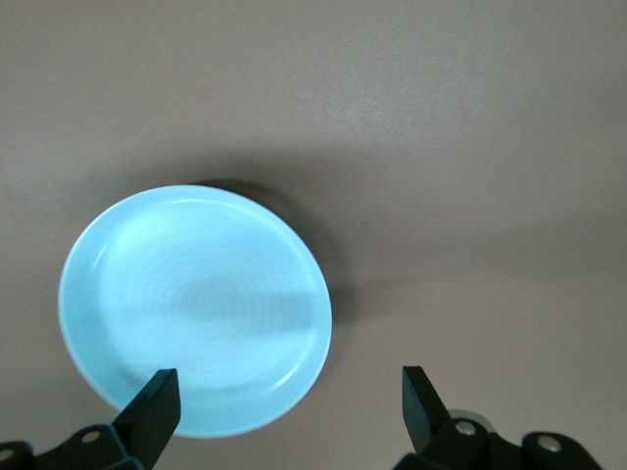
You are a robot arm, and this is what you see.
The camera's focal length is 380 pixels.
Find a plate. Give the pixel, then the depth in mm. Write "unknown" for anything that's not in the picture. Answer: 197,309, 276 mm
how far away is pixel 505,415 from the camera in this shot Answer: 294 mm.
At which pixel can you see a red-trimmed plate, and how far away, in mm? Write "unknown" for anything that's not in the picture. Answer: unknown
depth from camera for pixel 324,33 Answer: 232 mm.
